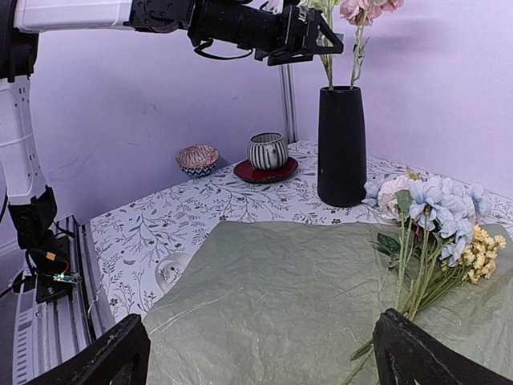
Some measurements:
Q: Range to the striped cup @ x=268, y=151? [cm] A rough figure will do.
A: Around 62 cm
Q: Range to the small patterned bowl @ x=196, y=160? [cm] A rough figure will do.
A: Around 70 cm
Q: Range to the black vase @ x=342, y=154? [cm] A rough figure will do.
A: Around 45 cm
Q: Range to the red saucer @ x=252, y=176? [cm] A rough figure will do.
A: Around 65 cm
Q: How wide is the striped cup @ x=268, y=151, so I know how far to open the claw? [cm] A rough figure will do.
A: Around 9 cm
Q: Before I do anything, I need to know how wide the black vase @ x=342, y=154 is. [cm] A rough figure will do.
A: Around 8 cm
